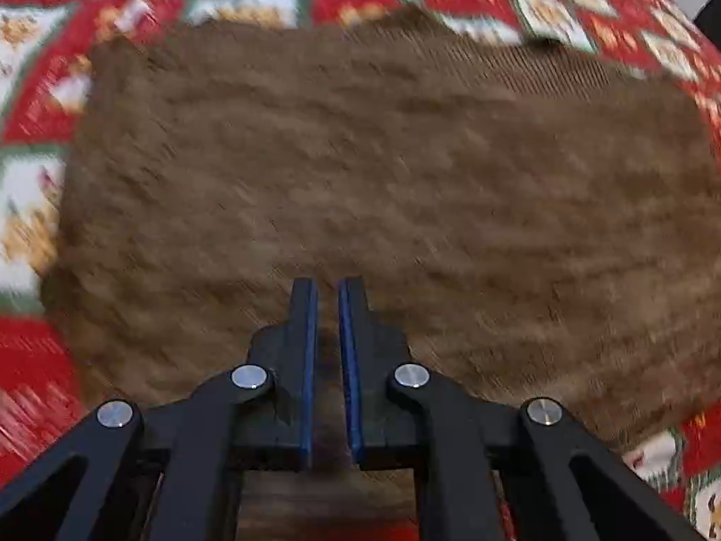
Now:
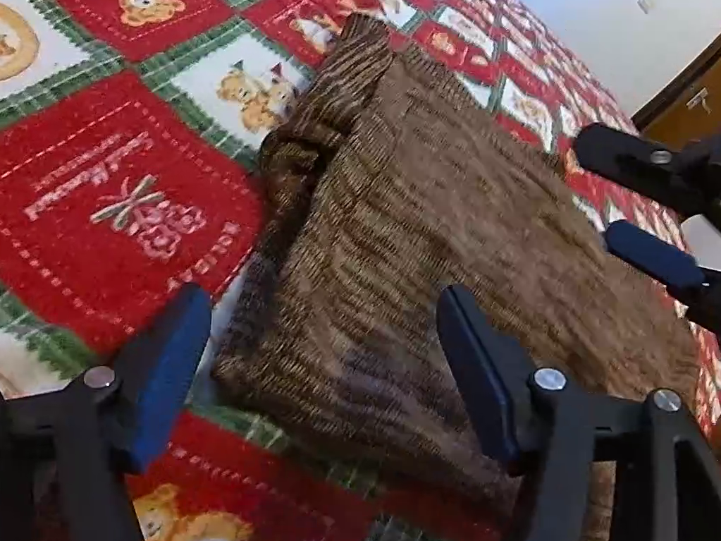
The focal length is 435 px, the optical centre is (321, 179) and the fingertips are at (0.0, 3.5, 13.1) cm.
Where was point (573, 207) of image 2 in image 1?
[447, 58]
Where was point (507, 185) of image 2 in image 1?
[335, 108]
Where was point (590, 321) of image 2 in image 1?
[520, 195]
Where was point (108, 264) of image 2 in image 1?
[4, 476]
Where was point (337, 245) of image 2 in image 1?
[127, 365]
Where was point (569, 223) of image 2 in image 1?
[442, 87]
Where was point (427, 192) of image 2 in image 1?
[202, 227]
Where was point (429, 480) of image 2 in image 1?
[356, 519]
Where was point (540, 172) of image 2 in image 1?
[384, 49]
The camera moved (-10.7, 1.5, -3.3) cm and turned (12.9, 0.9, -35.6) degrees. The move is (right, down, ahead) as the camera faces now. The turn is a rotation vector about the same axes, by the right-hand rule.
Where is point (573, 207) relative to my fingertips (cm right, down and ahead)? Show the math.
Match in image 1: (447, 58)
Lens distortion: too large to triangulate
Depth by eye ≈ 28.2 cm
Right of the camera ≈ 18.6 cm
Down from the camera ≈ 2.1 cm
From the fingertips = (right, down, depth) − fingertips = (18.6, 2.1, 28.2) − (0.0, 3.5, 13.1) = (18.6, -1.4, 15.1) cm
Between the fingers? no
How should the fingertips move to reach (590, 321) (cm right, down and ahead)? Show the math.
Match in image 1: (520, 195)
Lens distortion: too large to triangulate
Depth by eye ≈ 22.5 cm
Right of the camera ≈ 17.0 cm
Down from the camera ≈ 9.0 cm
From the fingertips = (right, down, depth) − fingertips = (17.0, 9.0, 22.5) − (0.0, 3.5, 13.1) = (17.0, 5.5, 9.4) cm
Between the fingers? no
